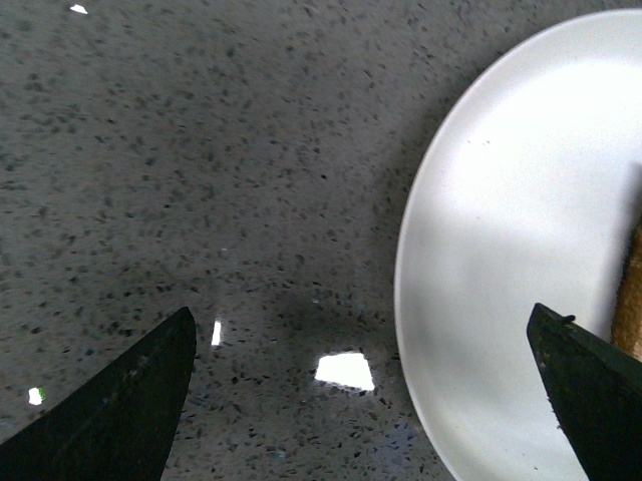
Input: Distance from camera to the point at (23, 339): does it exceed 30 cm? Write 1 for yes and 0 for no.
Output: 0
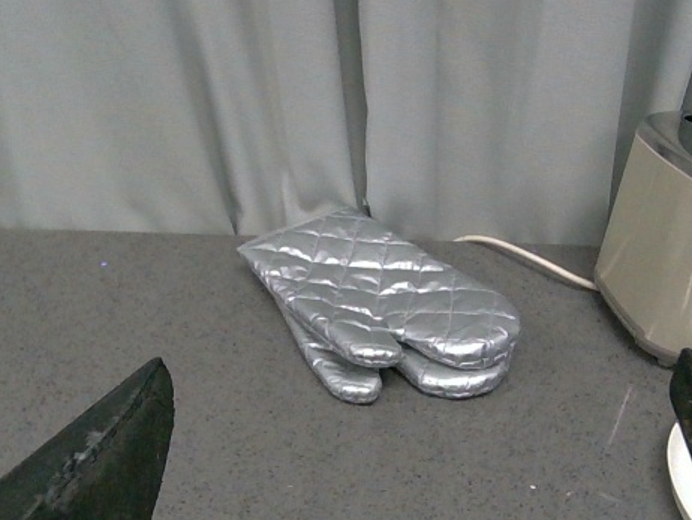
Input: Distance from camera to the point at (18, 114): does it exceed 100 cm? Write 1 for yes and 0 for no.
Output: 0
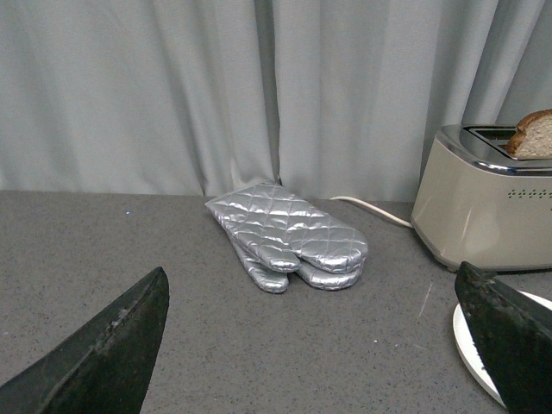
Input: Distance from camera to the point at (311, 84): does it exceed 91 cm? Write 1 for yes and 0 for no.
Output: 0
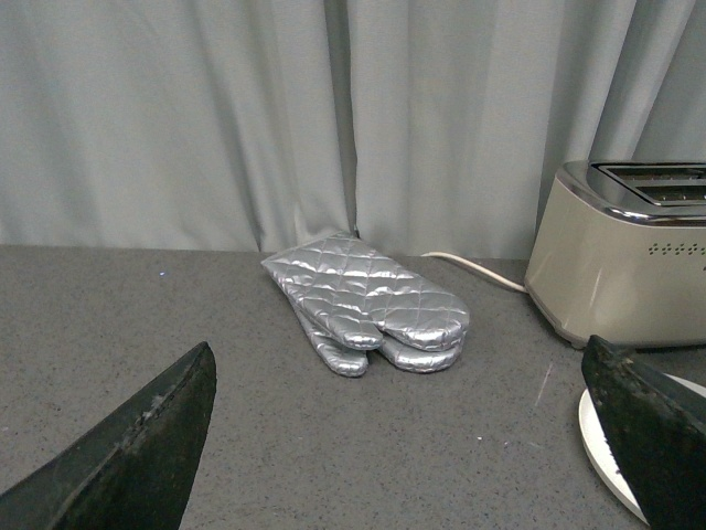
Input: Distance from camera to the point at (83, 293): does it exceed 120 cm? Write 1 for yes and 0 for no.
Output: 0
